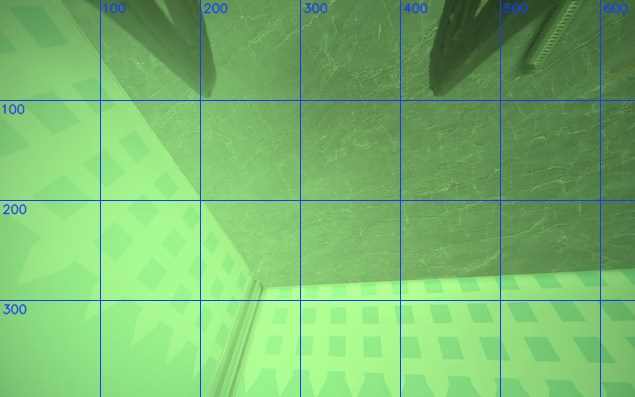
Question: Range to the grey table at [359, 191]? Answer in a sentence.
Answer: The camera is separated from the grey table at [359, 191] by 286 mm.

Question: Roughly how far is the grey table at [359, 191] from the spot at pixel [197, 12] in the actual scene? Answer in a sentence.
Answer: The distance of the grey table at [359, 191] from the spot at pixel [197, 12] is about 229 mm.

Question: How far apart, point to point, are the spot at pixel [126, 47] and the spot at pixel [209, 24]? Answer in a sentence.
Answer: The straight-line distance between the spot at pixel [126, 47] and the spot at pixel [209, 24] is 88 mm.

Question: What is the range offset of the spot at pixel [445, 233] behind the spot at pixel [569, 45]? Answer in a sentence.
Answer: Measured from the camera, the spot at pixel [445, 233] sits behind the spot at pixel [569, 45] by 139 mm.

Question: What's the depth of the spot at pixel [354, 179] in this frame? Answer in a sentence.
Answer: Measured from the camera, the spot at pixel [354, 179] is 275 mm away.

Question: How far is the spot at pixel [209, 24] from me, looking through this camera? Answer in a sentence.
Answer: In this image, the depth of the spot at pixel [209, 24] is roughly 192 mm.

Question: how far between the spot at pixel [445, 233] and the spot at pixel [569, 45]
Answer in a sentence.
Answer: The segment joining the spot at pixel [445, 233] and the spot at pixel [569, 45] has a length of 210 mm.

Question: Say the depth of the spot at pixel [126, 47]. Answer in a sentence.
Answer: The spot at pixel [126, 47] has a depth from the camera of 209 mm.

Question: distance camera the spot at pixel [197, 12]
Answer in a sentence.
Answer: The estimated depth of the spot at pixel [197, 12] from the camera is 82 mm.

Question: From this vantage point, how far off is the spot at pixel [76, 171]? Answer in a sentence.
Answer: Looking through the camera, the spot at pixel [76, 171] is about 228 mm away.

